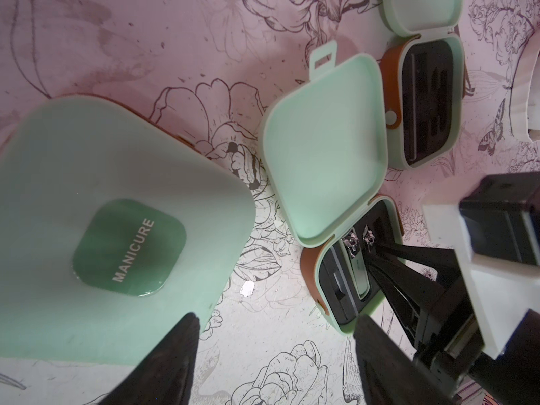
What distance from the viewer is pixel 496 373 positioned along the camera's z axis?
0.131 meters

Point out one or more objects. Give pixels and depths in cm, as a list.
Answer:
- closed case (71, 169): 9.3 cm

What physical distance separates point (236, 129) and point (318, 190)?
71 millimetres

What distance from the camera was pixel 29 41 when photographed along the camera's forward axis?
0.326 ft

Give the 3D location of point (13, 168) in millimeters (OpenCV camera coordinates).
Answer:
(-93, -12, 85)

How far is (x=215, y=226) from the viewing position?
0.125m

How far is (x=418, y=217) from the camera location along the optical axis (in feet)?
0.872

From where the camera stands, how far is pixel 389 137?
0.668 feet

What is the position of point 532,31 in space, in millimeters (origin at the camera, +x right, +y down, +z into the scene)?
(393, -239, 320)

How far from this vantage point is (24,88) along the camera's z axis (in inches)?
4.00

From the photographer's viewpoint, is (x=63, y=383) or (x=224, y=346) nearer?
(x=63, y=383)

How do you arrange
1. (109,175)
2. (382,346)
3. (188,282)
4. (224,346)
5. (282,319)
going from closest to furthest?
1. (382,346)
2. (109,175)
3. (188,282)
4. (224,346)
5. (282,319)

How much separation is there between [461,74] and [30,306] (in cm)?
35.4

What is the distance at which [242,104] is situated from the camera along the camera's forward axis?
0.145m

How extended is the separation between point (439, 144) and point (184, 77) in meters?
0.253

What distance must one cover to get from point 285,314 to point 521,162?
1.700 feet

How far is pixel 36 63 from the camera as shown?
0.102 meters

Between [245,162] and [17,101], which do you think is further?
[245,162]
